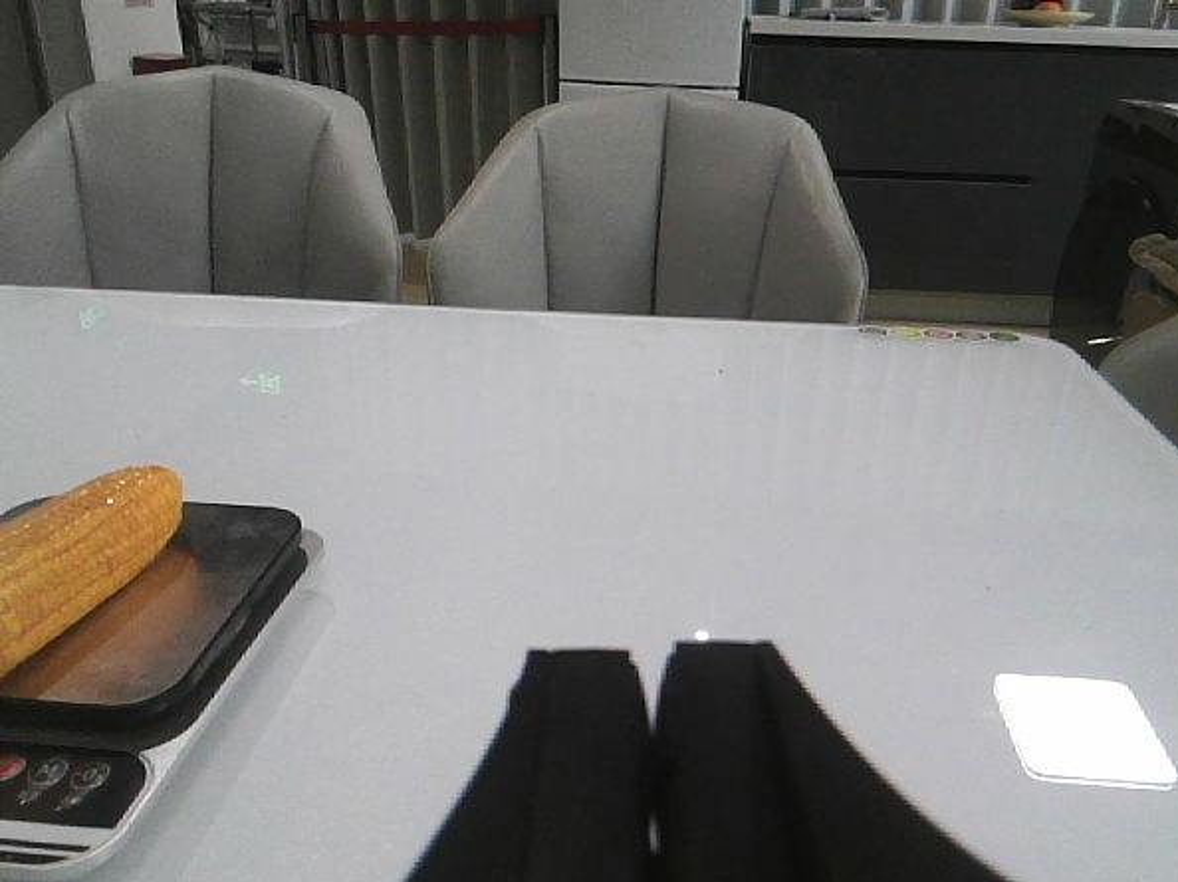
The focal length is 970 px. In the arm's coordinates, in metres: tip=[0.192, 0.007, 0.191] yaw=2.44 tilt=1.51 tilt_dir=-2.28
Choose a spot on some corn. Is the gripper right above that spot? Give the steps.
Corn: pixel (72, 550)
Going straight down, the gripper lands at: (654, 720)
Gap right in the image ≈ -0.209 m
Gap up in the image ≈ 0.223 m
Image right, in the arm's axes = (cos(yaw), sin(yaw)) = (cos(2.44), sin(2.44)) = (-0.764, 0.645)
Image up, in the arm's axes = (-sin(yaw), cos(yaw)) = (-0.645, -0.764)
Move = gap right · image right + gap up · image up = -0.209 · (-0.764, 0.645) + 0.223 · (-0.645, -0.764) = (0.016, -0.305) m
Target = tip + move = (0.192, 0.007) + (0.016, -0.305) = (0.208, -0.298) m
Distance to move = √(0.016² + (-0.305)²) = 0.305 m
Lined up (within 0.02 m)? 0.305 ≥ 0.02, so no
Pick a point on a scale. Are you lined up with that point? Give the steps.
Scale: pixel (104, 712)
Going straight down, the gripper lands at: (654, 720)
Gap right in the image ≈ -0.183 m
Gap up in the image ≈ 0.176 m
Image right, in the arm's axes = (cos(yaw), sin(yaw)) = (cos(2.44), sin(2.44)) = (-0.764, 0.645)
Image up, in the arm's axes = (-sin(yaw), cos(yaw)) = (-0.645, -0.764)
Move = gap right · image right + gap up · image up = -0.183 · (-0.764, 0.645) + 0.176 · (-0.645, -0.764) = (0.026, -0.252) m
Target = tip + move = (0.192, 0.007) + (0.026, -0.252) = (0.218, -0.245) m
Distance to move = √(0.026² + (-0.252)²) = 0.253 m
Lined up (within 0.02 m)? 0.253 ≥ 0.02, so no
